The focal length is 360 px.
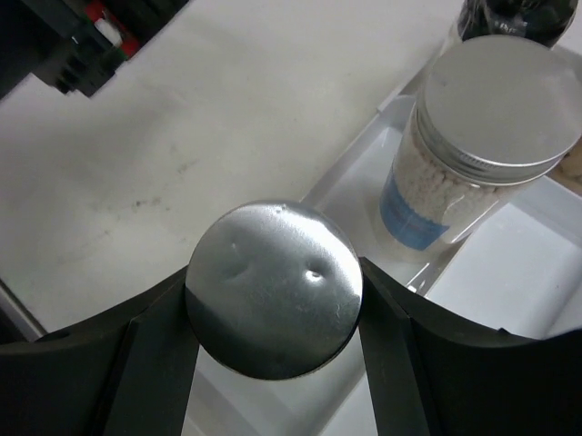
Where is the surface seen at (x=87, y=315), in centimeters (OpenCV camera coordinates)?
(-15.4, 7.1, 26.6)

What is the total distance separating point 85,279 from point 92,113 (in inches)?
6.29

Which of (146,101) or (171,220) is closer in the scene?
(171,220)

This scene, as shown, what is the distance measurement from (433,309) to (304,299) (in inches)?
1.41

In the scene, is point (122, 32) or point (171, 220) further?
point (171, 220)

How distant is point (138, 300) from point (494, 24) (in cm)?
22.4

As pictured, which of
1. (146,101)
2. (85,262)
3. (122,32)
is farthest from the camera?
(146,101)

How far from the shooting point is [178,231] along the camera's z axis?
285 millimetres

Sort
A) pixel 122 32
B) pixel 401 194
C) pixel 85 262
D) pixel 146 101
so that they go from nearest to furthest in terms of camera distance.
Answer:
pixel 122 32 → pixel 401 194 → pixel 85 262 → pixel 146 101

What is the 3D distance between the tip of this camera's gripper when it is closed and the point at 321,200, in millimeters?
140

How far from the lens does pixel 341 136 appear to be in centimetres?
30.5

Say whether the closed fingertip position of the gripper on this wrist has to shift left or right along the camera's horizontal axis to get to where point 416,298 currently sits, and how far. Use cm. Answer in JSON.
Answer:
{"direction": "right", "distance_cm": 3.9}

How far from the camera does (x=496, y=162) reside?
0.399 ft

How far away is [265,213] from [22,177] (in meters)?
0.310

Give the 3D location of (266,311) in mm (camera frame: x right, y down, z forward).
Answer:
(-8, 27, 106)

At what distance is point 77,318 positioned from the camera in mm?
266

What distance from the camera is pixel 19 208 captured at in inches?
11.91

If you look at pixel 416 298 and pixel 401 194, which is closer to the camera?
pixel 416 298

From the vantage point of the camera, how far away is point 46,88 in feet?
1.142

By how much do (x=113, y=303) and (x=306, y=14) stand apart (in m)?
0.321

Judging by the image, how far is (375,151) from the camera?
0.962ft

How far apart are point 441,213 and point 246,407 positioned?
0.176 m

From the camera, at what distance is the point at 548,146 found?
12.1 centimetres

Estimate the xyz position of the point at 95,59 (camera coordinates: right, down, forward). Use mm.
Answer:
(-76, -62, 136)

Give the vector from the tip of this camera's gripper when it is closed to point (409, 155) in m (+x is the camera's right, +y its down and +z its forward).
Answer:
(0.055, -0.047, 0.002)

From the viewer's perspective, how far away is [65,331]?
7.8 centimetres

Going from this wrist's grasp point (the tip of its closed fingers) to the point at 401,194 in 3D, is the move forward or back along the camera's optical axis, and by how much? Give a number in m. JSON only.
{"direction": "forward", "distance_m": 0.028}
